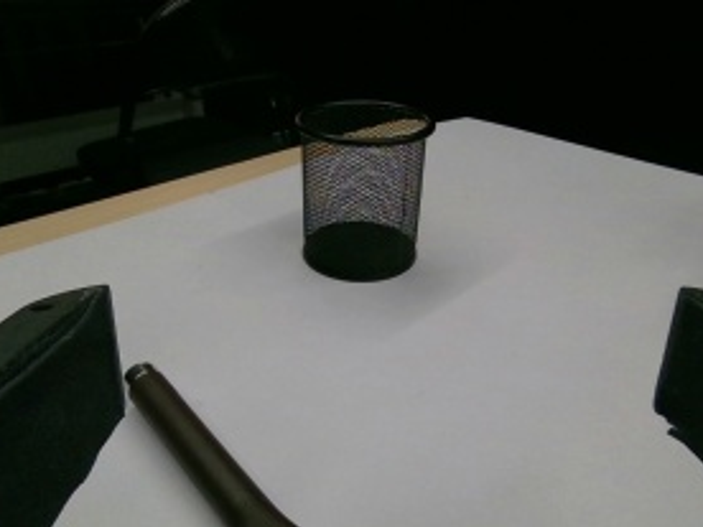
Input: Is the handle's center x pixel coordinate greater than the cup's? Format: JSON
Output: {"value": "no"}
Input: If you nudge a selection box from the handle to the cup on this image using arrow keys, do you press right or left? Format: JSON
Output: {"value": "right"}
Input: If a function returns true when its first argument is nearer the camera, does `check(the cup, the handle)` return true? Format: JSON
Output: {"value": "no"}
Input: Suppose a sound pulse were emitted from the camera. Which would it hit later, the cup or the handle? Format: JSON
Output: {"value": "the cup"}
